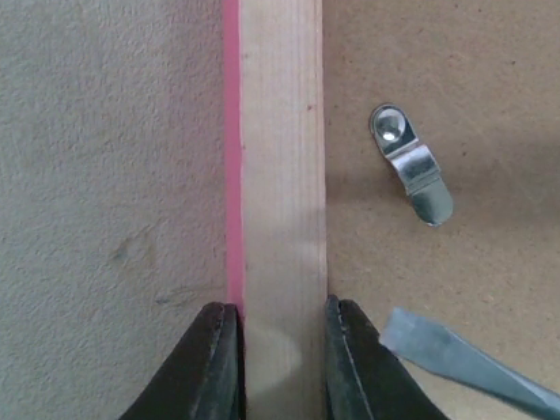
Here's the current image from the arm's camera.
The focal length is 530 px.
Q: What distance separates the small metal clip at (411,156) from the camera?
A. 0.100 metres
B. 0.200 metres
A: A
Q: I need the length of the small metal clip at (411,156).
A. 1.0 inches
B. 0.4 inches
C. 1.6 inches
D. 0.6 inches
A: A
